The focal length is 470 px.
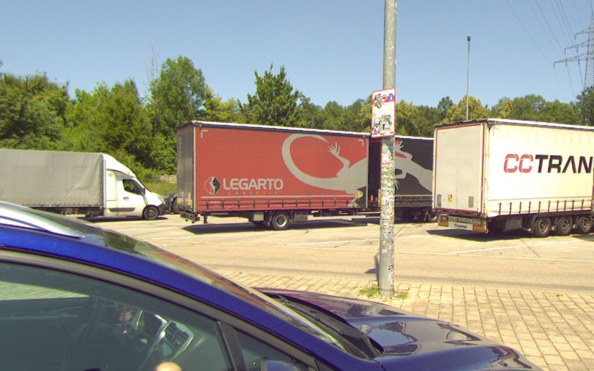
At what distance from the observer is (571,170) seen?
17.6 m

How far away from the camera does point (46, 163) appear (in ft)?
71.6

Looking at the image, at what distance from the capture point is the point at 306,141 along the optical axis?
19.7 m

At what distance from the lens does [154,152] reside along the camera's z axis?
42.0 meters

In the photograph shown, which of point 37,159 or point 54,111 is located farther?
point 54,111

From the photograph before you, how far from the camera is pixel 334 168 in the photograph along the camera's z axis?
20330mm

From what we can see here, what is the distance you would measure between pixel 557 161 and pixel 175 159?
14.9 metres

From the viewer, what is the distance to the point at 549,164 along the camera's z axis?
17128 mm

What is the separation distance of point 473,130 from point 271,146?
765 centimetres

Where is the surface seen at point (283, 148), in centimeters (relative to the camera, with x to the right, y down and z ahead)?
(-53, -143, 1925)

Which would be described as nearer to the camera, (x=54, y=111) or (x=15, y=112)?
(x=15, y=112)

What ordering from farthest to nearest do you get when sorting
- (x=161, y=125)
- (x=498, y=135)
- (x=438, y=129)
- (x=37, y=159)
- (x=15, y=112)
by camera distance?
(x=161, y=125) → (x=15, y=112) → (x=37, y=159) → (x=438, y=129) → (x=498, y=135)

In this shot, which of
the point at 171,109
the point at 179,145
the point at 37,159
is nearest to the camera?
the point at 179,145

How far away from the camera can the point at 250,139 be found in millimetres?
18542

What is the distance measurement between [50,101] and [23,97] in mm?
8254

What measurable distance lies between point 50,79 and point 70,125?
43.4 ft

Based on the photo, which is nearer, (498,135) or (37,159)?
(498,135)

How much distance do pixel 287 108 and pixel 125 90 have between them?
15.2m

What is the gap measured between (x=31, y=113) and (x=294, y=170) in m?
28.8

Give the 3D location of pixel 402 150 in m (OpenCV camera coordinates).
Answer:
(4.94, -1.58, 22.01)

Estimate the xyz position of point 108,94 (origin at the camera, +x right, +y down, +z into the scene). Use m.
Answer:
(-14.97, -6.96, 39.06)

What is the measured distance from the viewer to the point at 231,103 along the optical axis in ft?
151

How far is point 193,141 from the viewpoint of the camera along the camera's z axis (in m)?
17.5
